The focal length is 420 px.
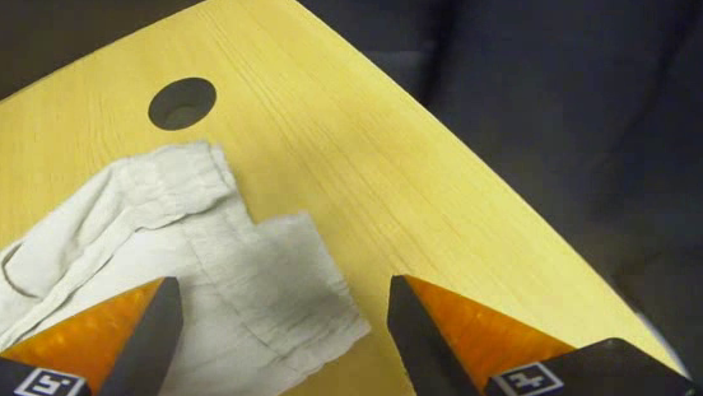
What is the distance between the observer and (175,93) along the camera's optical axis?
1.126ft

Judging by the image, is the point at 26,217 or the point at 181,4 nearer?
the point at 26,217

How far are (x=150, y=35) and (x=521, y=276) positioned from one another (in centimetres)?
43.7

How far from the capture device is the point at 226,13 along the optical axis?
38.9 cm

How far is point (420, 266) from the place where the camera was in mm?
264

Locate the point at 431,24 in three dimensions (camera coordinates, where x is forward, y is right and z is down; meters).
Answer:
(0.485, 0.113, -0.250)

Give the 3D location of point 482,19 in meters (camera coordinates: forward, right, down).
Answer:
(0.427, 0.165, -0.228)

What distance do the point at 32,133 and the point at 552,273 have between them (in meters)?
0.478

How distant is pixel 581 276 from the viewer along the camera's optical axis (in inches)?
10.06

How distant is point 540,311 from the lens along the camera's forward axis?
243 millimetres

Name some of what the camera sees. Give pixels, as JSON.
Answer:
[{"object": "trousers", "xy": [227, 255]}]

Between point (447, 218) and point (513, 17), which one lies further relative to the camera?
point (513, 17)

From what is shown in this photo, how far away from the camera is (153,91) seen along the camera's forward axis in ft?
1.125

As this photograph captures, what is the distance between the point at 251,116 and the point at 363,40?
0.877ft

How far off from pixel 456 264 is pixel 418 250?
0.093 ft

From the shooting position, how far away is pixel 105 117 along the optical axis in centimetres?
32.7

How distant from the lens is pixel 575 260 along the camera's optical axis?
262mm
